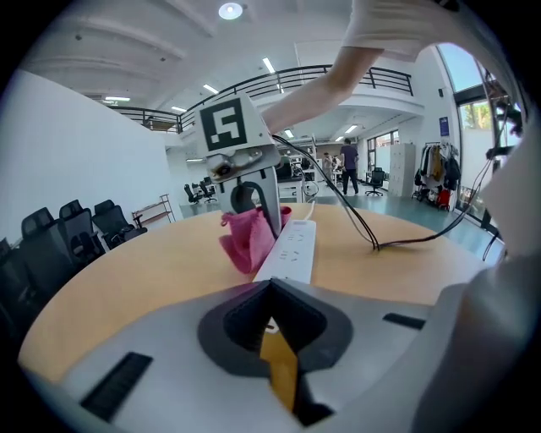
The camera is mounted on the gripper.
Please compute the straight-line distance between the surface at (163, 183) and the surface at (157, 161). (Unit: metres) Reply in plain English.

0.483 m or so.

I want to know how far the surface at (295, 211) is from the surface at (335, 209). (Unit: metres) Reply in plain English.

Roughly 0.128 m in a straight line.

As seen in the photo, which lies farther from the camera: the surface at (157, 161) or the surface at (335, 209)? Reply in plain English.

The surface at (157, 161) is the farther one.

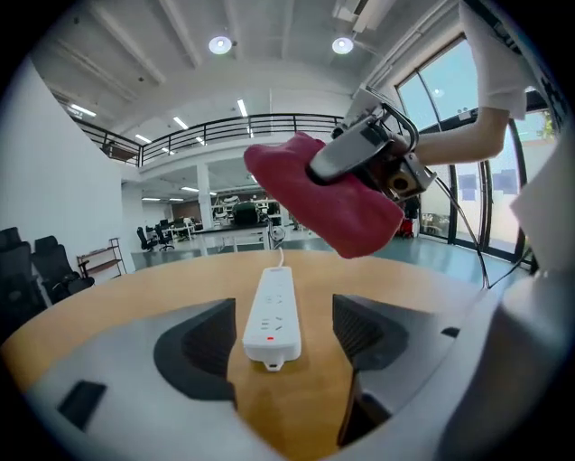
Please compute the straight-line distance between the surface at (217, 151) and the surface at (198, 144). (Unit: metres) Reply in plain English.

1.092 m or so.

I want to know how far the surface at (364, 271) is from the surface at (205, 162). (Unit: metres) Reply in plain English.

Roughly 4.153 m in a straight line.

As seen in the photo, which lies farther from the camera: the surface at (279, 132) or the surface at (364, 271)? Reply in plain English.

The surface at (279, 132) is the farther one.

